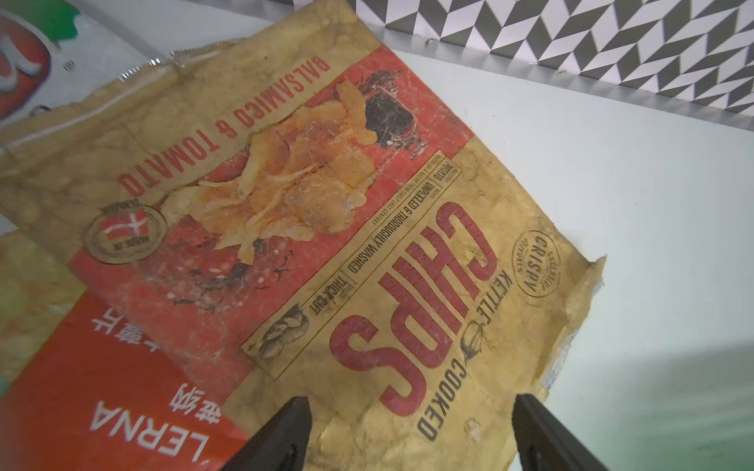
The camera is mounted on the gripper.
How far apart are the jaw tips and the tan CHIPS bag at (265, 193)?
Approximately 116mm
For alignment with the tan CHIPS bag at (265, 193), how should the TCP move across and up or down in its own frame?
Left by 70mm, then up by 45mm
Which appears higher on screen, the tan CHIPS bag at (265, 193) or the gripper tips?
The tan CHIPS bag at (265, 193)
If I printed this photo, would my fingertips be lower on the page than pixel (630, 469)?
No
